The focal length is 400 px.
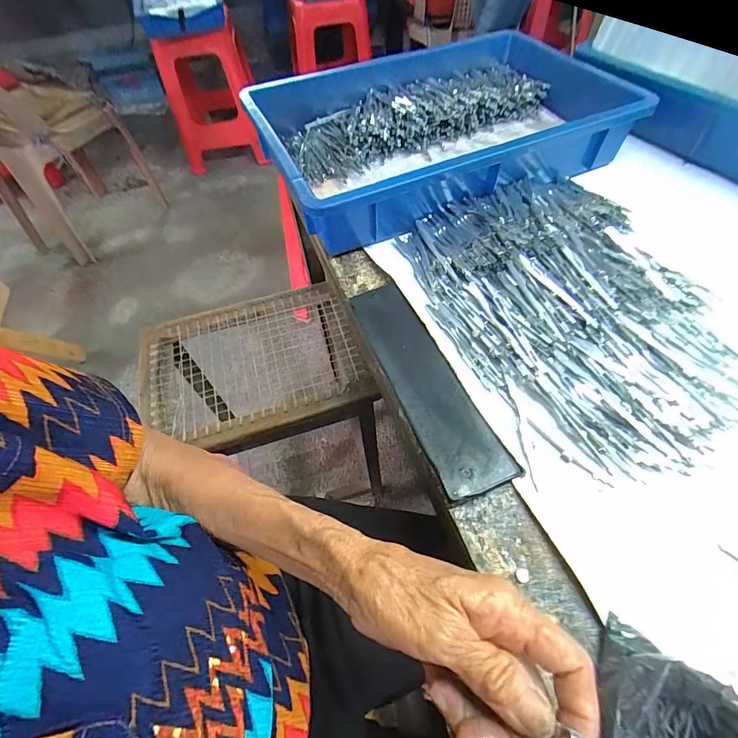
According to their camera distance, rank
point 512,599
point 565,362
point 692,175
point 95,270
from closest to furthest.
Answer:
point 512,599 → point 565,362 → point 692,175 → point 95,270

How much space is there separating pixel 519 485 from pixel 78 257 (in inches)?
75.43

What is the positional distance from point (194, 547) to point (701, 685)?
283 millimetres

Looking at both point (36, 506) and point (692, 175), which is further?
point (692, 175)

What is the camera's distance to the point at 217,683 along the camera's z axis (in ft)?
0.72

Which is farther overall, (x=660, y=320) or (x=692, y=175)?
(x=692, y=175)

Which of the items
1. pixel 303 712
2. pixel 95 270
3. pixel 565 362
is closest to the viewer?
pixel 303 712

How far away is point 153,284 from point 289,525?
5.141 feet

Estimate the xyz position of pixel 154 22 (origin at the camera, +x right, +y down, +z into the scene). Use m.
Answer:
(-0.957, -1.547, 1.765)

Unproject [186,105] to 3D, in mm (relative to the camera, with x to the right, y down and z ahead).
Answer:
(-908, -1315, 1971)

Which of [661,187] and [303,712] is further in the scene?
[661,187]

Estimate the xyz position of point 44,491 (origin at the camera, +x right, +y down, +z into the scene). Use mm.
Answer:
(-150, 56, 183)

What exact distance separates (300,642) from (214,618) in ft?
0.30

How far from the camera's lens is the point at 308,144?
535mm

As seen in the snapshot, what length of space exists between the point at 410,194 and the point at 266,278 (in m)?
1.05

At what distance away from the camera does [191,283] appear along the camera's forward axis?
1.48 metres

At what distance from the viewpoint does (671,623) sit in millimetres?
238

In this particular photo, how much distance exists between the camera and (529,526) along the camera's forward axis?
10.79 inches

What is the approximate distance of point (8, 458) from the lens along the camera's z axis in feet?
0.55

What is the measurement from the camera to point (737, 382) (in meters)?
0.32

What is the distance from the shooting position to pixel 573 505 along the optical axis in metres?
0.28

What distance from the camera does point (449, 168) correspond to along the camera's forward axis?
393 mm

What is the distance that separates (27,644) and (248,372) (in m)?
0.43
